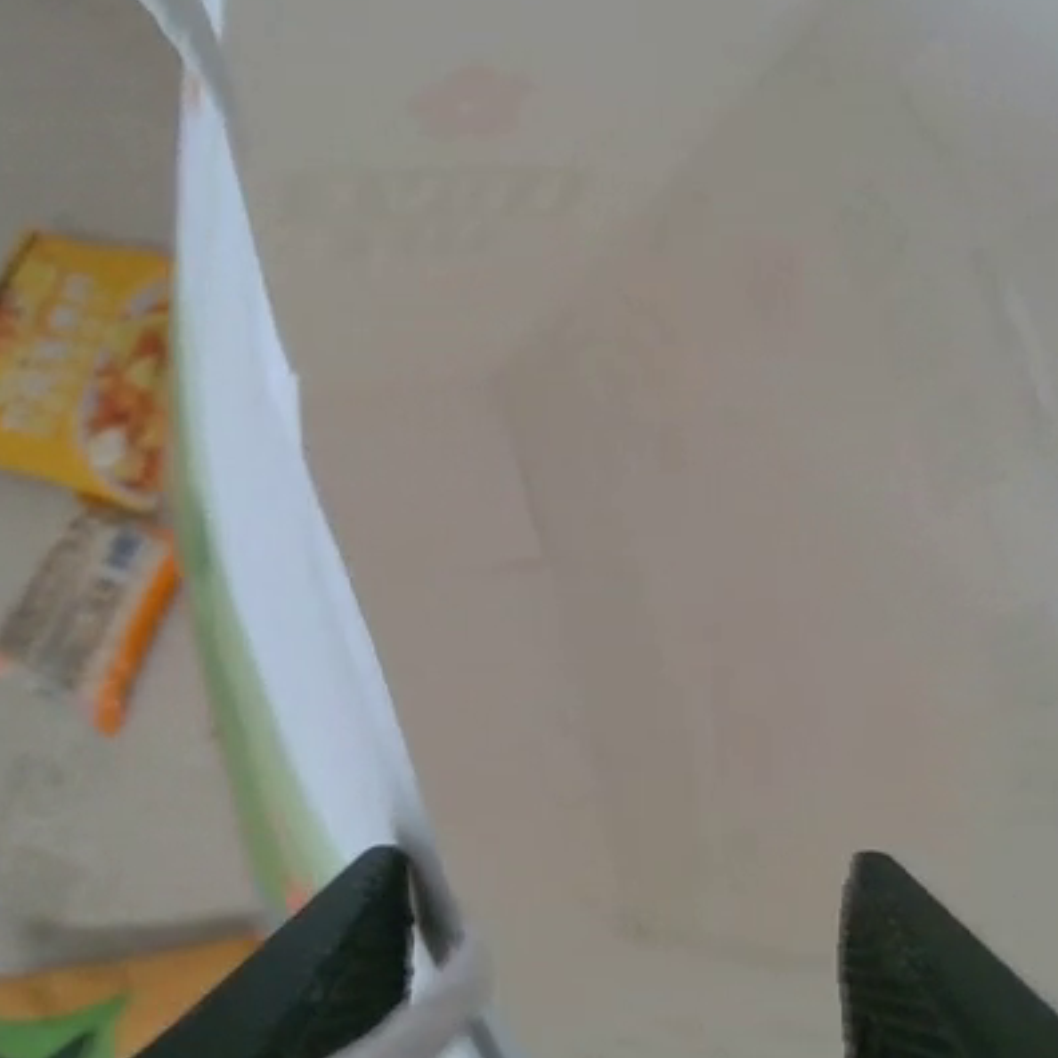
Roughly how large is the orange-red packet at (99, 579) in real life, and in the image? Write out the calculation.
Actual size ≈ 9.2 cm
Edges: (54, 694), (126, 513)
Size in pixels = √((126 − 54)² + (694 − 513)²) = 195 px
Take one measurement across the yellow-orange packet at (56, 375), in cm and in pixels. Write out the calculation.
Actual size ≈ 12.8 cm
Edges: (29, 475), (94, 243)
Size in pixels = √((94 − 29)² + (475 − 243)²) = 241 px
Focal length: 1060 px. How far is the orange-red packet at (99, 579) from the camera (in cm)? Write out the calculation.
Depth = focal length × actual size ÷ size in pixels = 1060 × 9.2 ÷ 195 = 50.0 cm
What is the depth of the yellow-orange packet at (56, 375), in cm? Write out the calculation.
Depth = focal length × actual size ÷ size in pixels = 1060 × 12.8 ÷ 241 = 56.3 cm
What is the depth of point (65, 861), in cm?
48.3
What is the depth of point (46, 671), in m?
0.496
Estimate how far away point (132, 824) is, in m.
0.479
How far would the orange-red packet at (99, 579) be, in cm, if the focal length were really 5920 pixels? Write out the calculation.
Depth = focal length × actual size ÷ size in pixels = 5920 × 9.2 ÷ 195 = 279.3 cm
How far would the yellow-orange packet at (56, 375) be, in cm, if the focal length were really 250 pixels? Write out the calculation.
Depth = focal length × actual size ÷ size in pixels = 250 × 12.8 ÷ 241 = 13.3 cm
